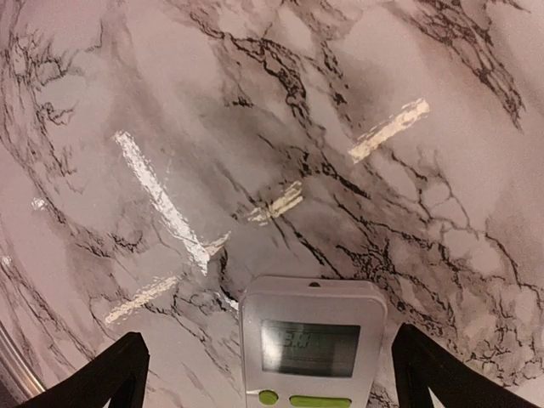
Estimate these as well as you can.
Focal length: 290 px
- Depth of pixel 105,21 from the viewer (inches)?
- 4.4 in
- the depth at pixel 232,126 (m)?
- 0.109 m
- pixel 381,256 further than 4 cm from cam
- Yes
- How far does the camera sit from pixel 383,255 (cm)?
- 10.5 cm
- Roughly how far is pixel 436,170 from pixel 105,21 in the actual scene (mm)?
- 165 mm
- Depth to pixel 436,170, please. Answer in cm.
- 9.6 cm
